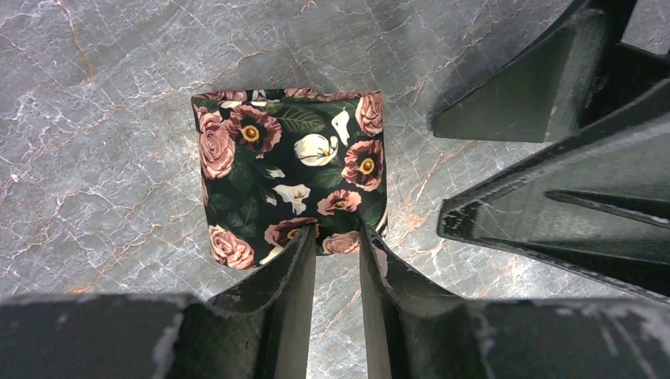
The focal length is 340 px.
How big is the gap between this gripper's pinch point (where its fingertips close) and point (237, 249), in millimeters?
42

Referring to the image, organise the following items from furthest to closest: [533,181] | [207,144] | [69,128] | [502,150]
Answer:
[502,150], [69,128], [207,144], [533,181]

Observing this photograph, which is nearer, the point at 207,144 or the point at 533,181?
the point at 533,181

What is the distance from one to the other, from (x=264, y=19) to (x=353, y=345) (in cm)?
20.0

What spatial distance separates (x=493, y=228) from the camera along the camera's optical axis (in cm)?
11.2

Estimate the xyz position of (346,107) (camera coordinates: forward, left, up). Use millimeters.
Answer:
(124, -2, 30)

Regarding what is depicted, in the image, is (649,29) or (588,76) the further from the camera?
(649,29)

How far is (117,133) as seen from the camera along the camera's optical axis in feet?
0.539

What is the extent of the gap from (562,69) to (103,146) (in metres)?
0.225

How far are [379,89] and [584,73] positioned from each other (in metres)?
0.098

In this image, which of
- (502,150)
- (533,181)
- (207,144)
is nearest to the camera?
(533,181)

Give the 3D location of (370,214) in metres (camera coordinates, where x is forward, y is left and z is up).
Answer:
(0.145, -0.013, -0.010)

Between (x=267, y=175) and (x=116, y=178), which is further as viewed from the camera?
(x=116, y=178)

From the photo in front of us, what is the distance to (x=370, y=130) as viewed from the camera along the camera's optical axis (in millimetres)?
132

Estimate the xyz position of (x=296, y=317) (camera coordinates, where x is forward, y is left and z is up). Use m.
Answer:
(0.089, 0.011, -0.033)

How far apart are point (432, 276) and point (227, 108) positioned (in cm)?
16.7

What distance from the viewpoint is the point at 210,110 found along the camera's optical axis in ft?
0.412

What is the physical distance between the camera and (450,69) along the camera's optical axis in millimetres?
192

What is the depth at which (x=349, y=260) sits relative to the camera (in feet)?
0.683

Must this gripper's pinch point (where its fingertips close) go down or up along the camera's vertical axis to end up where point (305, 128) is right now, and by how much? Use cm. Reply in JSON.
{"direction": "up", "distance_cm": 4.1}

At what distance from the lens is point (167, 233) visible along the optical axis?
181 mm

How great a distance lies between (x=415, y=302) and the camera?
2.76 inches

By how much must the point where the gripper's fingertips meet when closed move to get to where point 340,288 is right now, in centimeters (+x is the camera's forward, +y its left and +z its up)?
(6.2, -0.2, -4.2)

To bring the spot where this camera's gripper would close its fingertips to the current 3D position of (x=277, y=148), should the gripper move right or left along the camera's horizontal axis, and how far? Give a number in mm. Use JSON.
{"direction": "left", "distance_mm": 21}

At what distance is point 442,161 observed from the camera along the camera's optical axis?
20.5 centimetres

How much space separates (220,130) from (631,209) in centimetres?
13.2

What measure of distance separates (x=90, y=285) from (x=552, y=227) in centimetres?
21.6
